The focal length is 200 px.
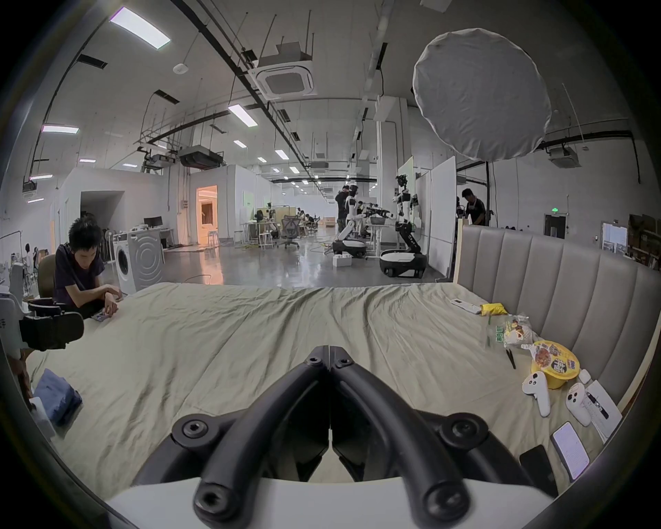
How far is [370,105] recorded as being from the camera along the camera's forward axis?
487.6 cm

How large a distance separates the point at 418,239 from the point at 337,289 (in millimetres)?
3216

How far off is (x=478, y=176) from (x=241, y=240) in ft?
33.114

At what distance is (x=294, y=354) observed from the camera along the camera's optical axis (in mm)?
492

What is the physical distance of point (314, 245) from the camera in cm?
563.3

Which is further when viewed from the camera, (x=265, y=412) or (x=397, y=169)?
(x=397, y=169)

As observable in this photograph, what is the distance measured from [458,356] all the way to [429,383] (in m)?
0.148

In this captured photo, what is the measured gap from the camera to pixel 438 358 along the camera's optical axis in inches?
17.65

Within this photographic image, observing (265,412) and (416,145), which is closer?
(265,412)

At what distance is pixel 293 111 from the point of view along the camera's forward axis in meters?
5.353

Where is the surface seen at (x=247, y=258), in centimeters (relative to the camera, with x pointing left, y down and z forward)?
(194.2, -14.2, 429.6)

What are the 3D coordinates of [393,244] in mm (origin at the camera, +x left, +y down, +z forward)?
(-1600, -516, 4818)

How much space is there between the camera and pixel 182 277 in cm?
287.4

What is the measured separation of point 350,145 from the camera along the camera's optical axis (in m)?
6.654

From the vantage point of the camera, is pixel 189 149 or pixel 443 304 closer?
pixel 443 304

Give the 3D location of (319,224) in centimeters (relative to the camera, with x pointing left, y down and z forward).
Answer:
(39.5, -141.7, 667.5)

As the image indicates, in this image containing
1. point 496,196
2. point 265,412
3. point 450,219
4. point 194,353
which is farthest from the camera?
point 496,196

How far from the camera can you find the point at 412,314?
27.73 inches

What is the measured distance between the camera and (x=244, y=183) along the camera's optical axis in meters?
6.653

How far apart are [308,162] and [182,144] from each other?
5.090 metres

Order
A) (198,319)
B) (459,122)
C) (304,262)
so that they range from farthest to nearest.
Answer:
(304,262), (459,122), (198,319)

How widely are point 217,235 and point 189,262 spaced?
8.595ft

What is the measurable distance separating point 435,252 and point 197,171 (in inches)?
332.73
